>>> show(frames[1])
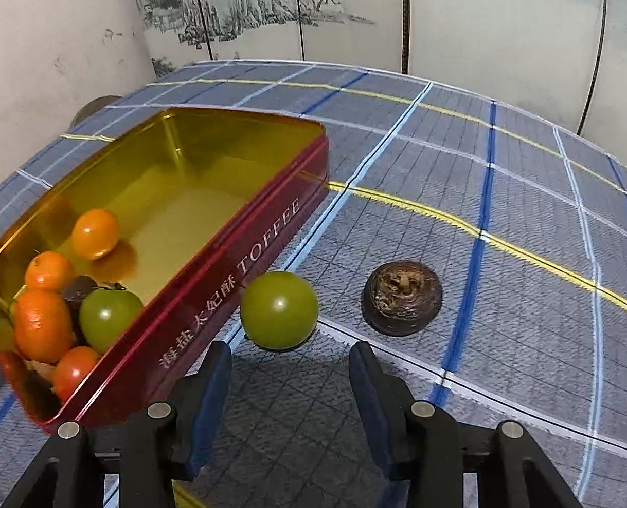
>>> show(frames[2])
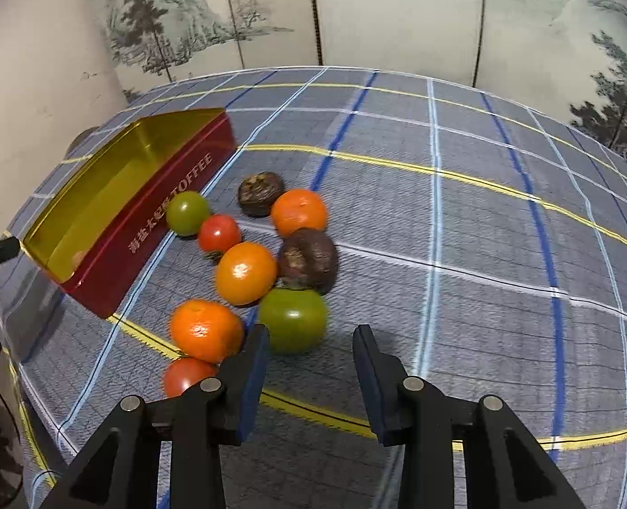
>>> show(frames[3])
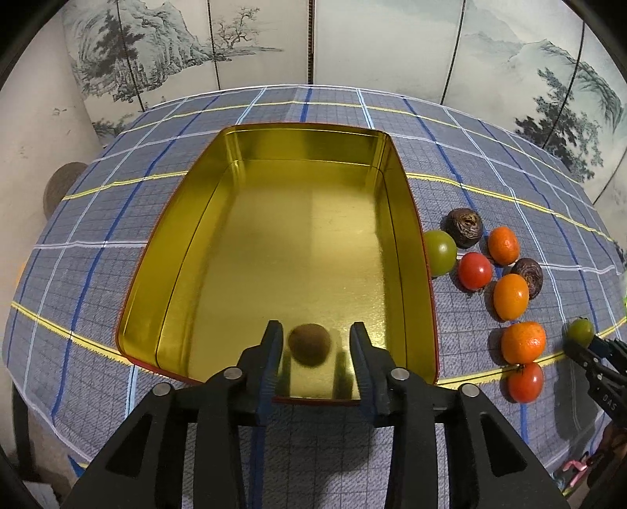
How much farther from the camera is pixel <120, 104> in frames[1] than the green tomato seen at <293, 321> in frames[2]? 13.6 in
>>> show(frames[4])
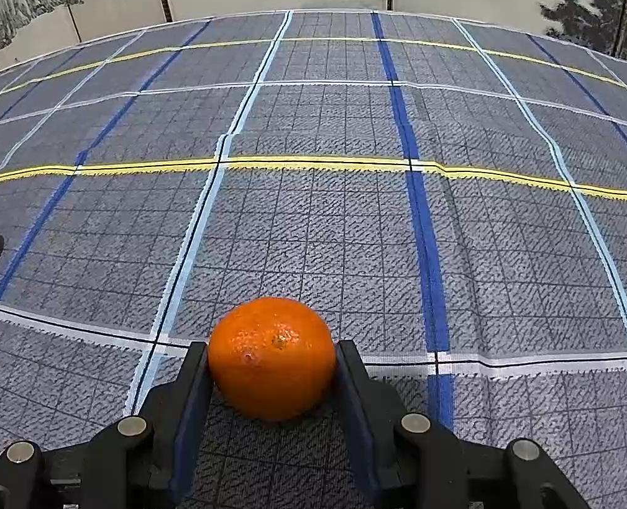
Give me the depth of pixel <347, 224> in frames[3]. about 8.1 in
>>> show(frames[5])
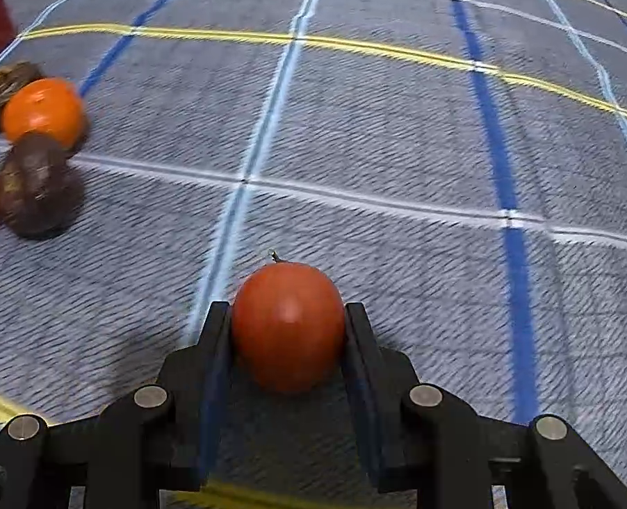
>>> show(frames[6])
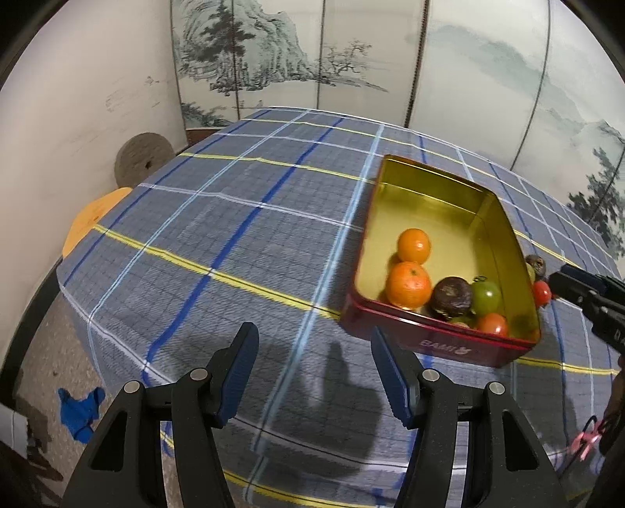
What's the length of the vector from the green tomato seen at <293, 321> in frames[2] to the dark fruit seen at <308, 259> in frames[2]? about 1.7 in
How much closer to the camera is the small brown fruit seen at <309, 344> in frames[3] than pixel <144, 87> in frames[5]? 1.6 in
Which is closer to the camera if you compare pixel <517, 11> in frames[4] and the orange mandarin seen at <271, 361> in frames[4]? the orange mandarin seen at <271, 361> in frames[4]
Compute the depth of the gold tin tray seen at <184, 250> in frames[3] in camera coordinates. about 7.1 in
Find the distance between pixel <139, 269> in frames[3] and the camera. about 4.8 in
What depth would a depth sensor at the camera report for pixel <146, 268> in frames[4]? about 6.2 in
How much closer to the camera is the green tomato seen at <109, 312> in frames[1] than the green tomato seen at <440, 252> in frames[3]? 1.1 in
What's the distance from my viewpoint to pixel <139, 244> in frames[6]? about 9.2 in
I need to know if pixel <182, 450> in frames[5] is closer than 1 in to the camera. no
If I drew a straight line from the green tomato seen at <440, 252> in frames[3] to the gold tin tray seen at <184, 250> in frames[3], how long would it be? about 7.9 in
